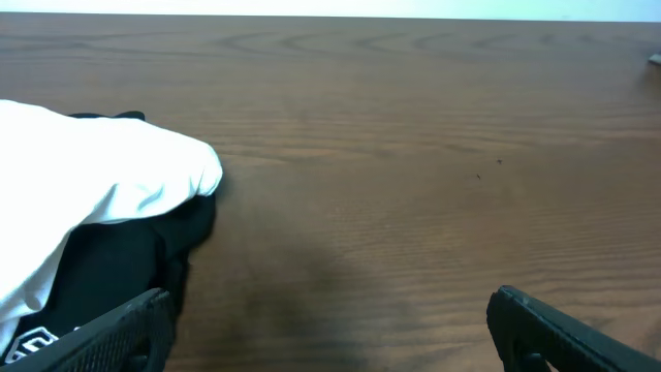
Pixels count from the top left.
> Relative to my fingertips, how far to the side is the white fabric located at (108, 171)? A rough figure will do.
Left: 5 in
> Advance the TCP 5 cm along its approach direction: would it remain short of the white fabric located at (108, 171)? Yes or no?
Yes
